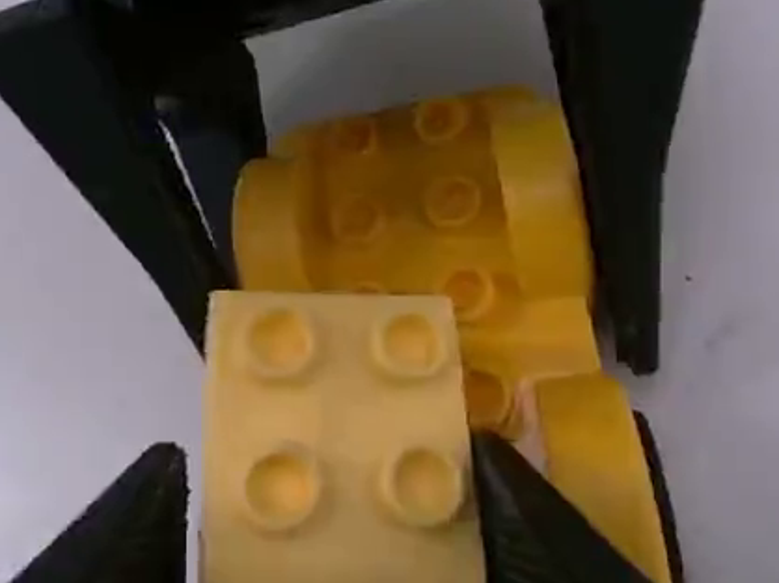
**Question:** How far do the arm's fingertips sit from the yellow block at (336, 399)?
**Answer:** 1.6 cm

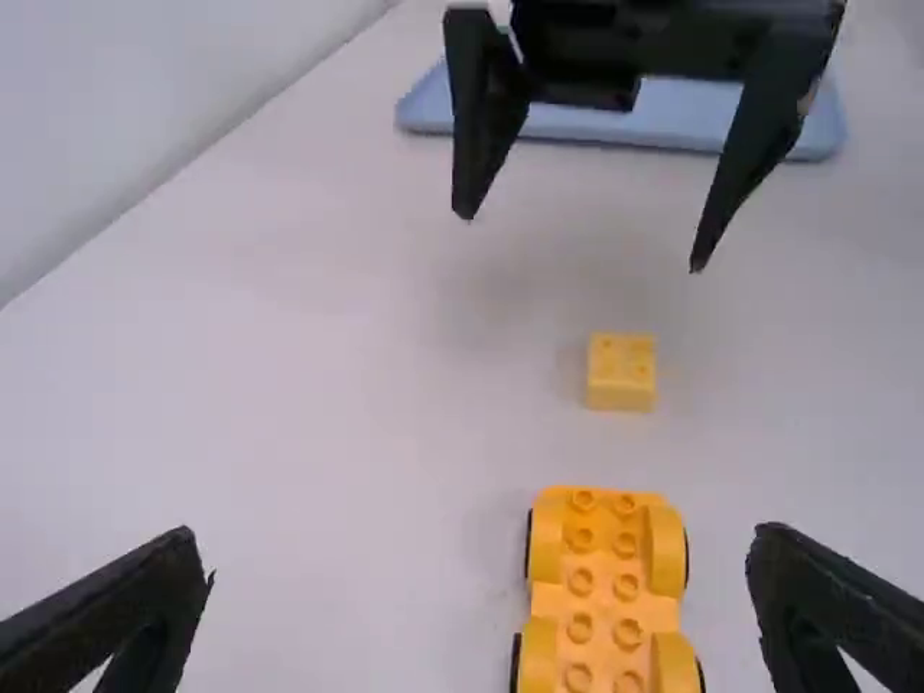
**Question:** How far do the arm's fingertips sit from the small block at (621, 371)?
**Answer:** 19.5 cm

